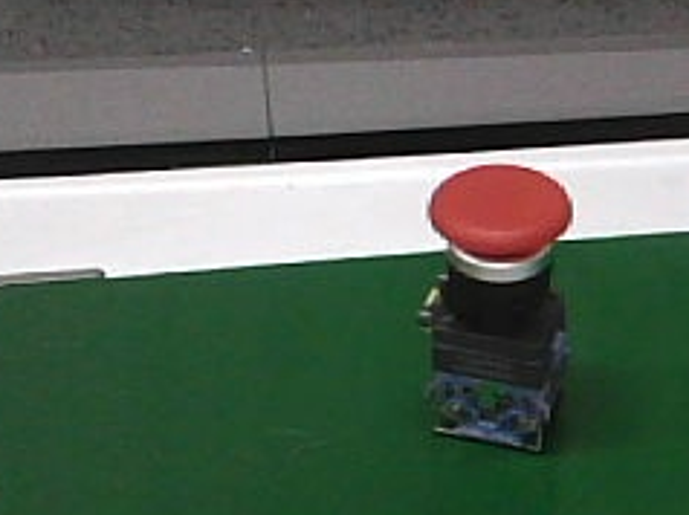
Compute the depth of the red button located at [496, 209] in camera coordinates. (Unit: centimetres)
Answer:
The camera is separated from the red button located at [496, 209] by 38.3 cm.
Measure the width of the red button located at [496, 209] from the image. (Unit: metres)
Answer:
In reality, the red button located at [496, 209] is 0.038 m wide.
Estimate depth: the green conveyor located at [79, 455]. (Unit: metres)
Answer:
The camera is separated from the green conveyor located at [79, 455] by 0.403 m.
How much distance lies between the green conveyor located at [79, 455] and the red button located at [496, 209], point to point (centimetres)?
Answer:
The Euclidean distance from the green conveyor located at [79, 455] to the red button located at [496, 209] measures 13.7 cm.
